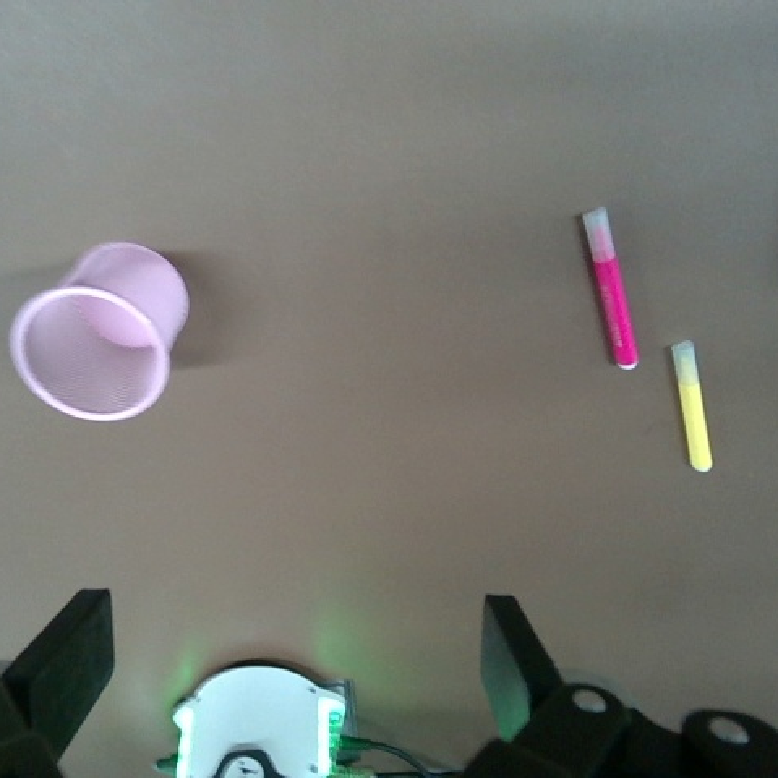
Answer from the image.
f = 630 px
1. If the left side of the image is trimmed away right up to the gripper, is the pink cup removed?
yes
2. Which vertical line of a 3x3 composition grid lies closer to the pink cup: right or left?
left
